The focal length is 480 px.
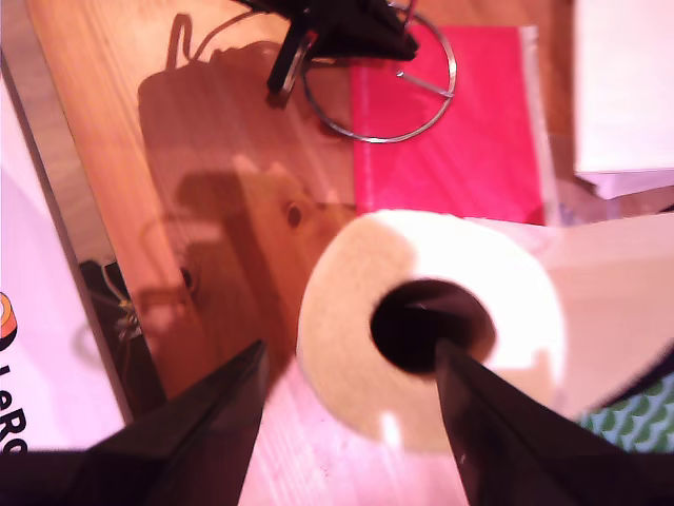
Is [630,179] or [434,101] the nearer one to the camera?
[630,179]

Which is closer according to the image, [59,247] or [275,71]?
[275,71]

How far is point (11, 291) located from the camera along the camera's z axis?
35.6cm

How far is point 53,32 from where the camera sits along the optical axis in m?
0.412

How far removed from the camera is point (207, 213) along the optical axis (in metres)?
0.392

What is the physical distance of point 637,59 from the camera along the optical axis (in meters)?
0.370

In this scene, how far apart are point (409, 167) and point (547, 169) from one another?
12.0cm

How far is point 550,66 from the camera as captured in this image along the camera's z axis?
0.436 meters

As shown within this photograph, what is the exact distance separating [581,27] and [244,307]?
14.08 inches

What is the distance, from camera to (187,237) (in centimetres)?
38.8

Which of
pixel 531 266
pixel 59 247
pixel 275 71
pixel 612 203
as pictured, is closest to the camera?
pixel 531 266

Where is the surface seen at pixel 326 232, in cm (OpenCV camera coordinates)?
(-1.4, -1.9, 39.6)

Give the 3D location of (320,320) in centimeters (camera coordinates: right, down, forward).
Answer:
(-0.9, 2.4, 17.4)

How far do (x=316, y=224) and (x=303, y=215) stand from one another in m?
0.013

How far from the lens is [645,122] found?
0.358 meters

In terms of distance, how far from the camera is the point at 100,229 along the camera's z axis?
38.5 centimetres

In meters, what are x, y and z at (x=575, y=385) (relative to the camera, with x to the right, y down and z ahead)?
(0.101, 0.056, 0.209)

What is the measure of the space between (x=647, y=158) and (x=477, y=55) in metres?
0.170

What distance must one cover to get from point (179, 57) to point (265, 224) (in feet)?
0.545

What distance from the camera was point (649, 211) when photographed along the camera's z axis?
0.418m

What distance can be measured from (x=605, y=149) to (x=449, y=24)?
0.181m

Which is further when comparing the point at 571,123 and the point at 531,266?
the point at 571,123

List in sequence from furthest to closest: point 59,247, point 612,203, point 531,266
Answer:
point 612,203 → point 59,247 → point 531,266
